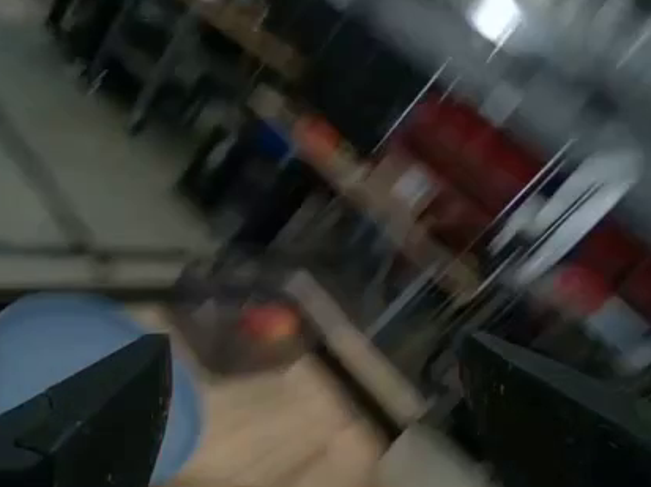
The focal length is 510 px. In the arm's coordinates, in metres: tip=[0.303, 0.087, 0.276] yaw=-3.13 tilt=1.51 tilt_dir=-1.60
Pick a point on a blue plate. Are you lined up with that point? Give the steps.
Blue plate: pixel (57, 330)
Where the gripper would land if lowered straight down: below the picture
Error right in the picture ≈ -0.060 m
Error up in the picture ≈ 0.304 m
Picture right, in the arm's axes = (cos(yaw), sin(yaw)) = (cos(-3.13), sin(-3.13)) = (-1.000, -0.012)
Picture up, in the arm's axes = (-sin(yaw), cos(yaw)) = (0.012, -1.000)
Move = error right * picture right + error up * picture up = -0.060 * (-1.000, -0.012) + 0.304 * (0.012, -1.000) = (0.064, -0.303) m
Target = tip + move = (0.303, 0.087) + (0.064, -0.303) = (0.367, -0.216) m
Distance to move = sqrt(0.064^2 + (-0.303)^2) = 0.310 m
Lined up (within 0.02 m)? 0.310 >= 0.02, so no
